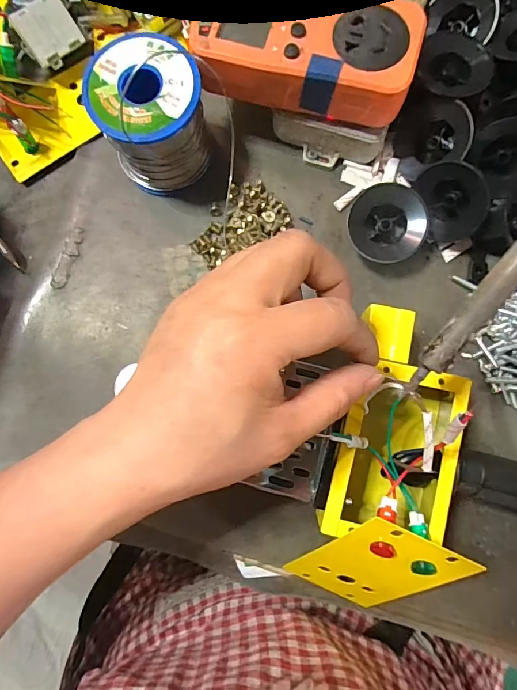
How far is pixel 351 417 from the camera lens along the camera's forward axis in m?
0.221

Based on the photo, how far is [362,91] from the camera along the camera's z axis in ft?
0.749

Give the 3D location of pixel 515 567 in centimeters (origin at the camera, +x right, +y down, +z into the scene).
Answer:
(15.6, 13.5, 24.8)

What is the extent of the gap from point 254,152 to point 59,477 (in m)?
0.240

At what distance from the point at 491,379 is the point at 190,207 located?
0.231 meters

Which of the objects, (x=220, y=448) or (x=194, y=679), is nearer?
(x=220, y=448)

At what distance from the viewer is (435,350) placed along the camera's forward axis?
0.575 ft

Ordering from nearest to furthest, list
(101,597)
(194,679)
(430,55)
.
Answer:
(194,679) → (430,55) → (101,597)

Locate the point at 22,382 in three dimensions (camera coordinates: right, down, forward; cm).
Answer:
(-15.2, 2.4, 26.1)

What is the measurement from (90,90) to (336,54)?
0.138m

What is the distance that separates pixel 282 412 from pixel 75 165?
0.245 m

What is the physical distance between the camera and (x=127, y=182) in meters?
0.284

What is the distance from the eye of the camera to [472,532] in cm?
25.0

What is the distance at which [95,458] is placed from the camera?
0.151 m

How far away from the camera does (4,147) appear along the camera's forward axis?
0.286m

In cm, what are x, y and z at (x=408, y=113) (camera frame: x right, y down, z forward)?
(9.9, -15.2, 26.8)

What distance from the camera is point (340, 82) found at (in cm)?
22.5

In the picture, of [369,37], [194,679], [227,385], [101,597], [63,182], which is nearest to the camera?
[227,385]

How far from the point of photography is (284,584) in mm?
260

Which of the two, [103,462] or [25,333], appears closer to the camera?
[103,462]

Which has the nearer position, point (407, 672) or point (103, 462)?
point (103, 462)

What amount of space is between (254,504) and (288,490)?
0.033 metres

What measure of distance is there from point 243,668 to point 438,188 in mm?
291
